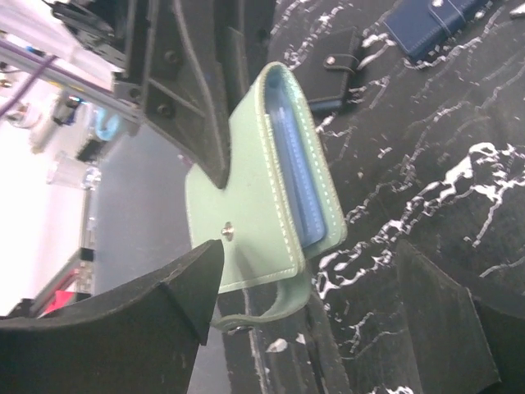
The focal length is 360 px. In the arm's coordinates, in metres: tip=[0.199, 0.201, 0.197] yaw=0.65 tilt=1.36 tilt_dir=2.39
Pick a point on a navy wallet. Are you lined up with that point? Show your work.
Navy wallet: pixel (425, 20)
Going straight down, the gripper lands at: (309, 246)
Gap right in the picture ≈ 0.029 m
Gap up in the picture ≈ 0.277 m
Picture right, in the arm's axes = (cos(yaw), sin(yaw)) = (cos(0.65), sin(0.65)) = (0.796, 0.605)
Picture up, in the arm's axes = (-sin(yaw), cos(yaw)) = (-0.605, 0.796)
Move = gap right · picture right + gap up · picture up = 0.029 · (0.796, 0.605) + 0.277 · (-0.605, 0.796) = (-0.145, 0.238) m
New position = tip + move = (0.199, 0.201) + (-0.145, 0.238) = (0.054, 0.439) m
Distance to move = √((-0.145)² + 0.238²) = 0.279 m
Lined up (within 0.02 m)? 0.279 ≥ 0.02, so no
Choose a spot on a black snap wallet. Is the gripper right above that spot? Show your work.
Black snap wallet: pixel (334, 63)
Going straight down, the gripper lands at: (309, 246)
Gap right in the picture ≈ -0.085 m, after correcting for the viewing angle (in raw pixels, the point is right of the landing spot)
Gap up in the picture ≈ 0.287 m
Picture right, in the arm's axes = (cos(yaw), sin(yaw)) = (cos(0.65), sin(0.65)) = (0.796, 0.605)
Picture up, in the arm's axes = (-sin(yaw), cos(yaw)) = (-0.605, 0.796)
Move = gap right · picture right + gap up · picture up = -0.085 · (0.796, 0.605) + 0.287 · (-0.605, 0.796) = (-0.241, 0.177) m
New position = tip + move = (0.199, 0.201) + (-0.241, 0.177) = (-0.042, 0.378) m
Distance to move = √((-0.241)² + 0.177²) = 0.299 m
Lined up (within 0.02 m)? 0.299 ≥ 0.02, so no
